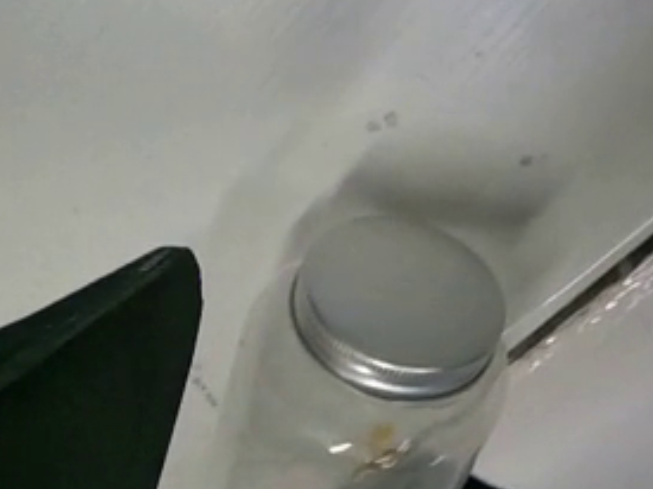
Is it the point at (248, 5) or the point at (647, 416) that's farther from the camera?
point at (647, 416)
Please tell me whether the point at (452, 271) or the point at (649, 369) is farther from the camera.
point at (649, 369)
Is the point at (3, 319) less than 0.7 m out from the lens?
yes
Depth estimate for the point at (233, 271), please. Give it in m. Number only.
0.286
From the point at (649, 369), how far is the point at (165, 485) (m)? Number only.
0.182
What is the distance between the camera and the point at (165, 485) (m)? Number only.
0.361
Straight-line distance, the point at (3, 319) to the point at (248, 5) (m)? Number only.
0.141
